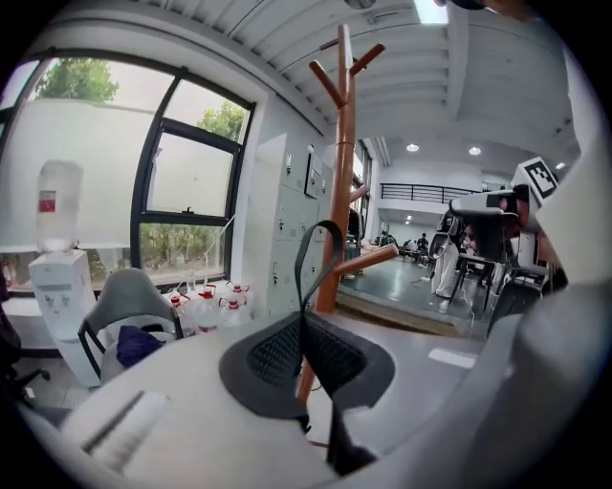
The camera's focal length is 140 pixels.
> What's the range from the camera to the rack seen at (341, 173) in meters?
0.20 m
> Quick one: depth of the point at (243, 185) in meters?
1.39 m
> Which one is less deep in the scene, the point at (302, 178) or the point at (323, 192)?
the point at (302, 178)
